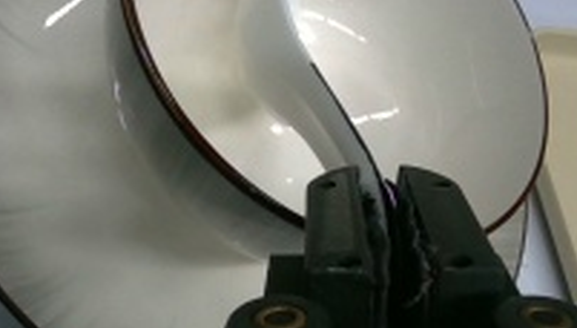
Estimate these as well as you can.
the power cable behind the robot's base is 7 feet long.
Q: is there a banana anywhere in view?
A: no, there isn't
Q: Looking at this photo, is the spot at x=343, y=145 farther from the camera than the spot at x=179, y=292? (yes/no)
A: no
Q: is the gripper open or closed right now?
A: it's closed on a handle.
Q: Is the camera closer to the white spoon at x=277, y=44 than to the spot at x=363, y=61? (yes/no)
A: yes
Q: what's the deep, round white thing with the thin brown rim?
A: it's a bowl.
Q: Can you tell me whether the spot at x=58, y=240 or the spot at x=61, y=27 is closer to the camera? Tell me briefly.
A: Pretty sure it's the spot at x=58, y=240.
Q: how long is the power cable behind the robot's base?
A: 7 feet
